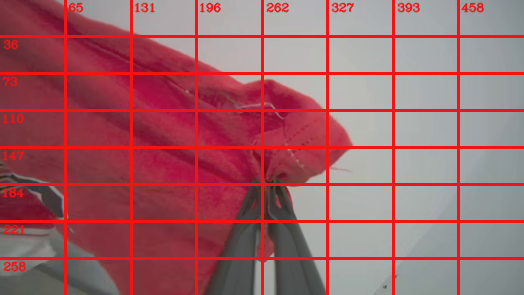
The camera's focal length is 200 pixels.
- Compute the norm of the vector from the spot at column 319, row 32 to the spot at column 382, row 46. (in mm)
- 87 millimeters
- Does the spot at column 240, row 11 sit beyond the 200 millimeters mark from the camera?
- yes
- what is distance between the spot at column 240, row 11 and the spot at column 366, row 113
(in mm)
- 217 millimeters
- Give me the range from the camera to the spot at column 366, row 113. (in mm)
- 288 millimeters
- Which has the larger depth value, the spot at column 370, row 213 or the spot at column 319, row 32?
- the spot at column 370, row 213
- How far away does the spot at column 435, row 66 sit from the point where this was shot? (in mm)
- 270 millimeters
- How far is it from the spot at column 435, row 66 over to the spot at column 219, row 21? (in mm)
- 295 millimeters
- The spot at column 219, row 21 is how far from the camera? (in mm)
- 256 millimeters
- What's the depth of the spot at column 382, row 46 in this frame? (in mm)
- 266 millimeters
